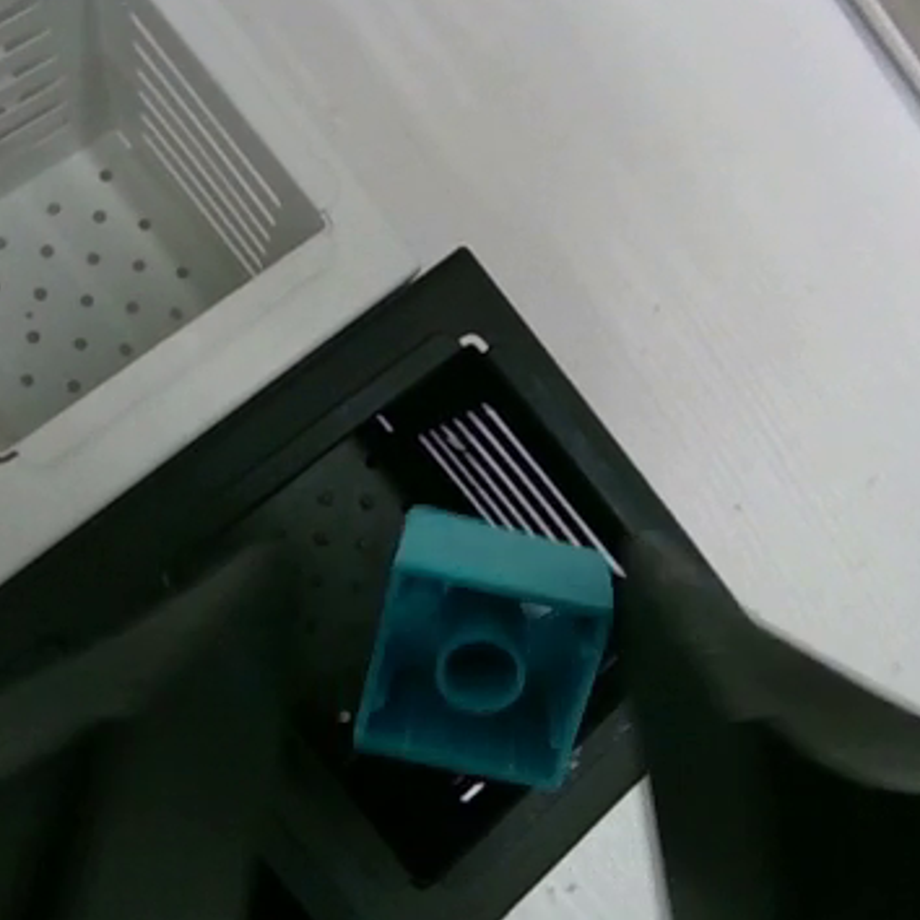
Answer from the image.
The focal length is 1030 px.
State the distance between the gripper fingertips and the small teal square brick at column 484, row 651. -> 1.3 centimeters.
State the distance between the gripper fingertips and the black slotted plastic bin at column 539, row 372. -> 6.8 centimeters.
